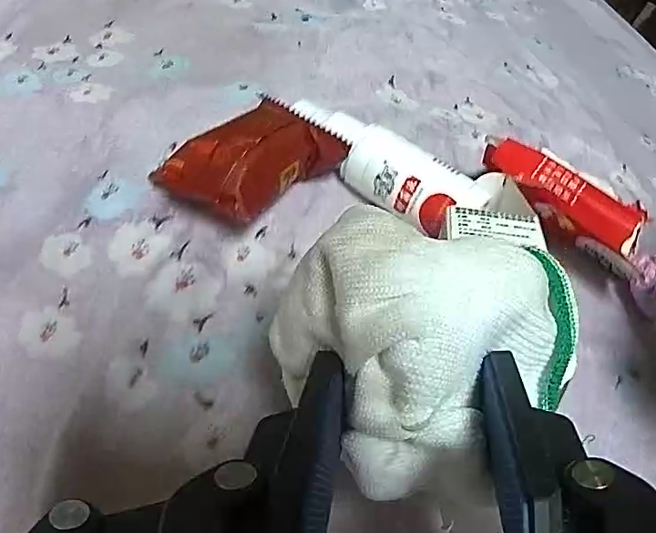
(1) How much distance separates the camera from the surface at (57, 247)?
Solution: The surface at (57, 247) sits 18.7 centimeters from the camera.
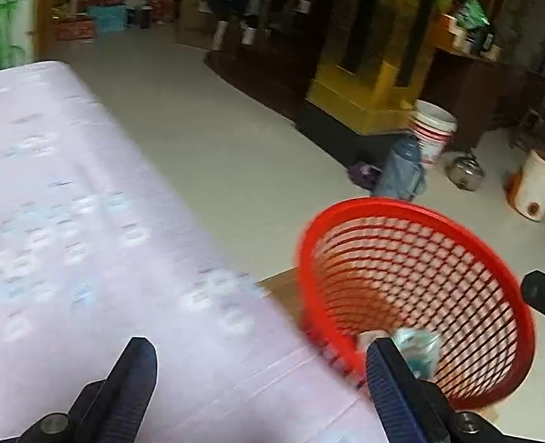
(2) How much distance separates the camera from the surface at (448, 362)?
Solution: The surface at (448, 362) sits 35.4 centimeters from the camera.
